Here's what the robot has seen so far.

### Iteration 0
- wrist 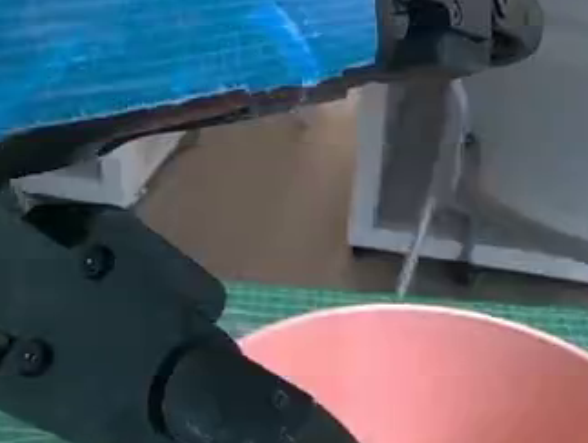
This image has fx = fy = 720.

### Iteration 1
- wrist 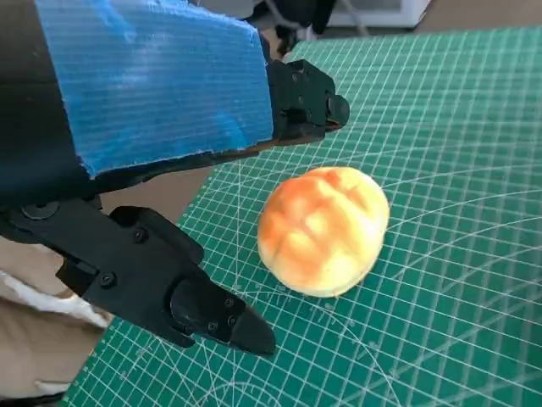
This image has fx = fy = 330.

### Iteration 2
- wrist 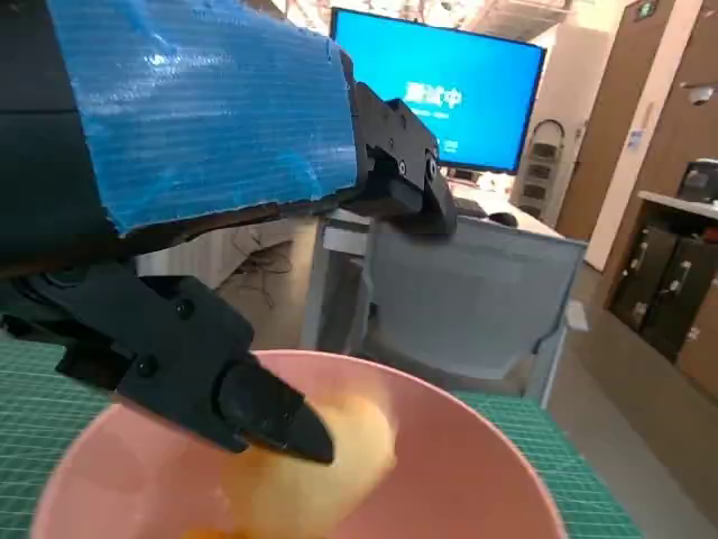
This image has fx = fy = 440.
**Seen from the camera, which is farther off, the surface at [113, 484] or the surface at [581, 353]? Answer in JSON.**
{"answer": "surface at [581, 353]"}

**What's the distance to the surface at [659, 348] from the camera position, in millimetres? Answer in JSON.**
{"answer_mm": 2414}

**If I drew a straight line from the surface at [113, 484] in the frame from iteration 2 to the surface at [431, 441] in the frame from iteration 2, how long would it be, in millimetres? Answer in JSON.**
{"answer_mm": 160}

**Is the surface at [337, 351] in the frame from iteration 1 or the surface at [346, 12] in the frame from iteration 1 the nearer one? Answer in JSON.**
{"answer": "surface at [337, 351] in the frame from iteration 1"}

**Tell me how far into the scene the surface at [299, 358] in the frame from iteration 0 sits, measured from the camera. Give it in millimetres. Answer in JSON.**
{"answer_mm": 285}

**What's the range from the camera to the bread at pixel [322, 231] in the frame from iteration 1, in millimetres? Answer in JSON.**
{"answer_mm": 167}

